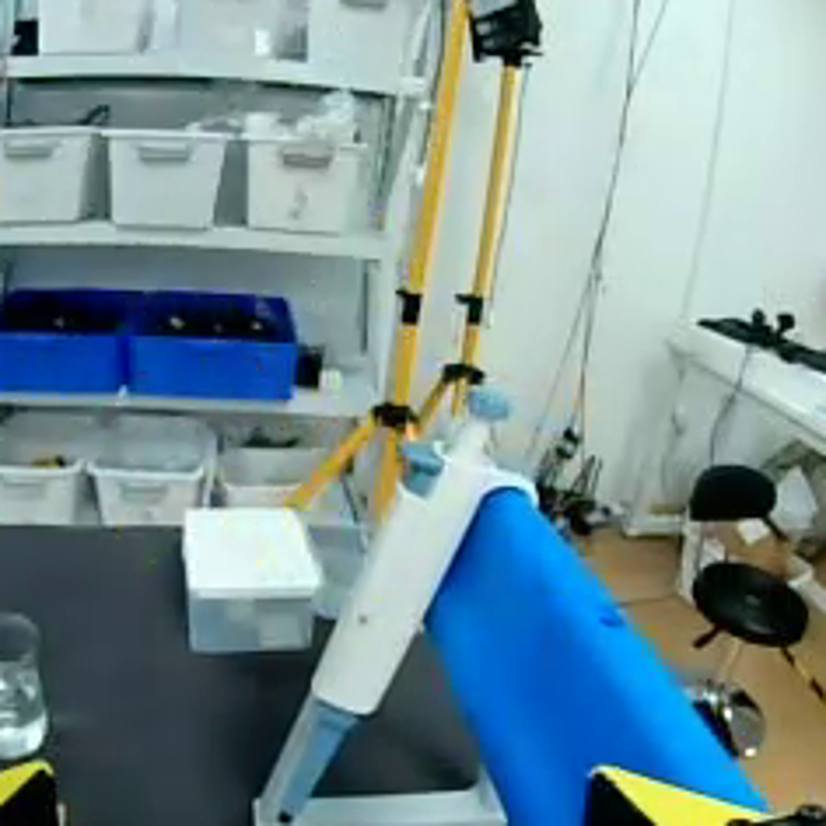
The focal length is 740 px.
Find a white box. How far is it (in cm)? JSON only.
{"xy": [250, 575], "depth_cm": 58.4}
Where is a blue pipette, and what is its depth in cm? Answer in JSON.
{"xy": [554, 750], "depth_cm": 20.0}
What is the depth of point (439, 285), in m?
2.28
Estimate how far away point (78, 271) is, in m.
2.14
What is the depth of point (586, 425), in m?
2.67
